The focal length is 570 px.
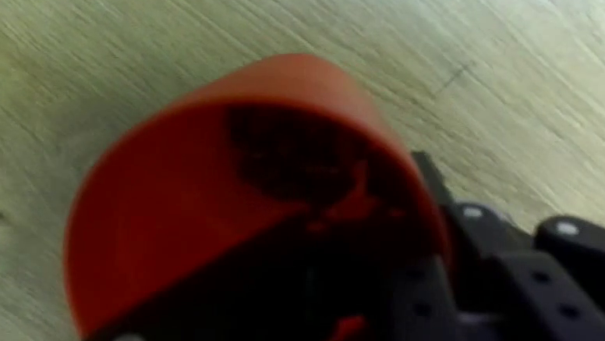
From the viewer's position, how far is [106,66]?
0.24 m

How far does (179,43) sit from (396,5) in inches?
3.55

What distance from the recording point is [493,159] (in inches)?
9.63

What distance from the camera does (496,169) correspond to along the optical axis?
0.25 metres

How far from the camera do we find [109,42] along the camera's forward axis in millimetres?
235

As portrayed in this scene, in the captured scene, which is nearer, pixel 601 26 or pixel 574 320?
pixel 574 320

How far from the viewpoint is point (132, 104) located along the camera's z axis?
244 mm

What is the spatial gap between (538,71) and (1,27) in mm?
223

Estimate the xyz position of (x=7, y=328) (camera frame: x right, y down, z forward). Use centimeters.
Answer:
(-14.3, 7.6, 27.7)

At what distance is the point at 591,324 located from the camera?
88mm

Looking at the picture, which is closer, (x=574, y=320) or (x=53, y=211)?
(x=574, y=320)

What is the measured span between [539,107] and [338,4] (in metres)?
0.09

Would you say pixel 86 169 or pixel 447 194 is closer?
pixel 447 194

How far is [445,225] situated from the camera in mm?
127

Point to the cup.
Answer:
(148,197)

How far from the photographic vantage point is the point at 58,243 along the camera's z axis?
0.26 metres

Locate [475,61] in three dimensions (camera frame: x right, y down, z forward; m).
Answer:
(0.070, -0.045, 0.233)

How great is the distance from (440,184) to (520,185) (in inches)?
4.55
